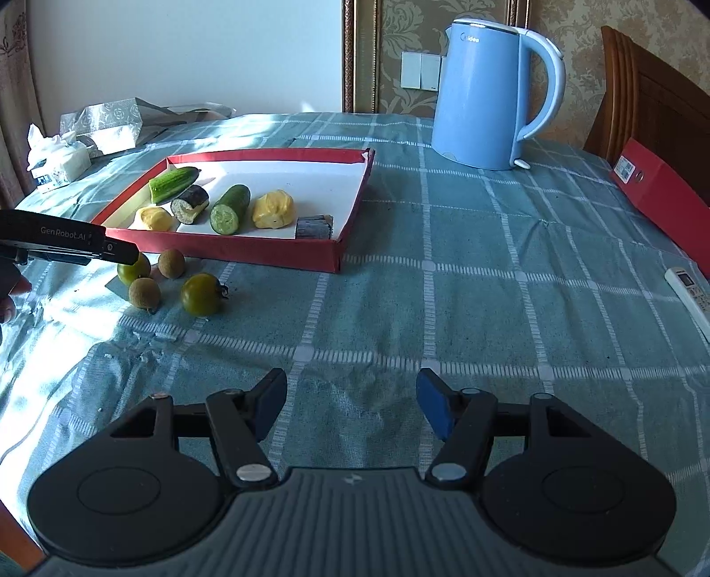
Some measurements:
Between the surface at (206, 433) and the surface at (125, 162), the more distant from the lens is the surface at (125, 162).
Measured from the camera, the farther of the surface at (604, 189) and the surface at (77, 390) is the surface at (604, 189).
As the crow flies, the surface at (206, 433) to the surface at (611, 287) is 37.3 centimetres.
